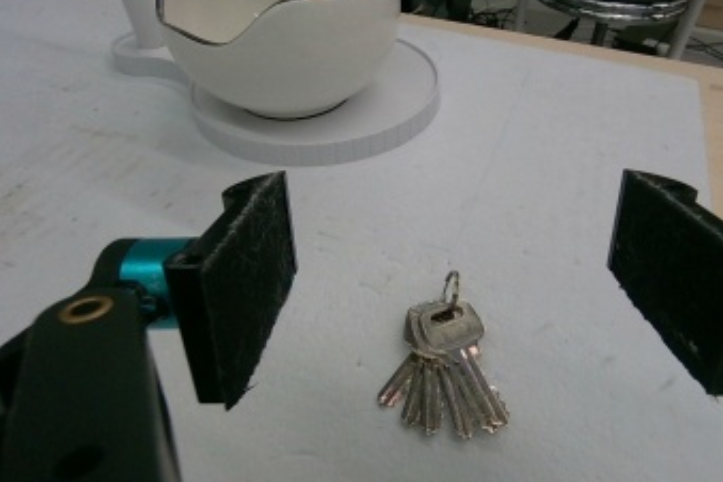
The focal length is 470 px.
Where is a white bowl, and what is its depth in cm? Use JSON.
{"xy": [282, 35], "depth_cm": 21.6}
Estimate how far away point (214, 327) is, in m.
0.074
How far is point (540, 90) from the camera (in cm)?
34.0
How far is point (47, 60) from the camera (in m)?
0.358
